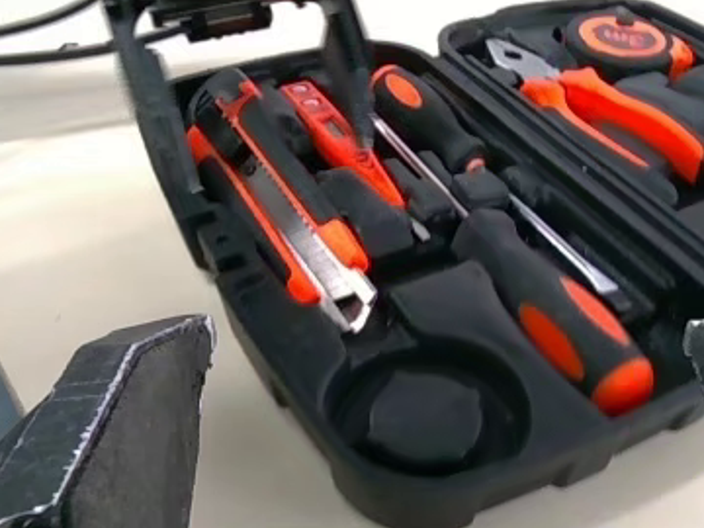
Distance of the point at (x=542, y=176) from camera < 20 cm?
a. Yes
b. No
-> b
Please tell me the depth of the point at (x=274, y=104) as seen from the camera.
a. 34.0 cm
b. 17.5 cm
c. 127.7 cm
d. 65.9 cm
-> a
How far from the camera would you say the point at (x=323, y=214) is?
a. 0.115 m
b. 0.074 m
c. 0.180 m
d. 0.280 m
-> d
